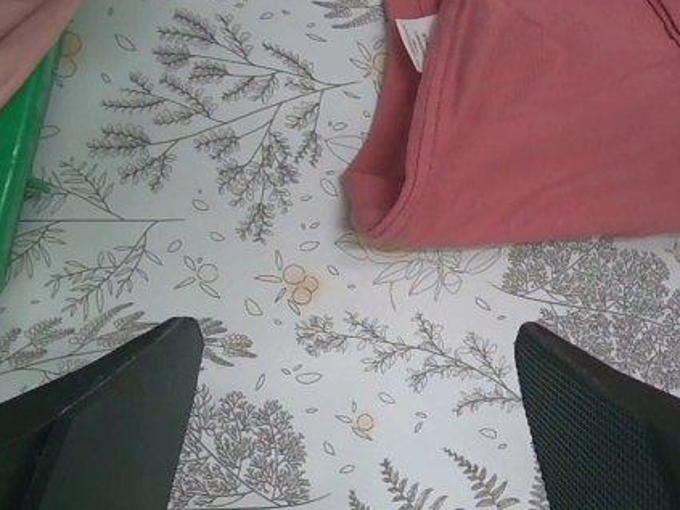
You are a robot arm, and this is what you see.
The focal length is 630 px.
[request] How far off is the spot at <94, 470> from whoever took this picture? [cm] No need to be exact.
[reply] ~9 centimeters.
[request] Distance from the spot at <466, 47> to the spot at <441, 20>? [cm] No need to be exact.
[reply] ~2 centimeters.
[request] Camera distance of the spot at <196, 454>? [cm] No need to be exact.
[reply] ~26 centimeters.
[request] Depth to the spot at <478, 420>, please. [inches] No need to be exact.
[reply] ~11 inches.
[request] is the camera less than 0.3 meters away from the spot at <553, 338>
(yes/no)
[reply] Yes.
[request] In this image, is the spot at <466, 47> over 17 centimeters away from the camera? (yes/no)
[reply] Yes.
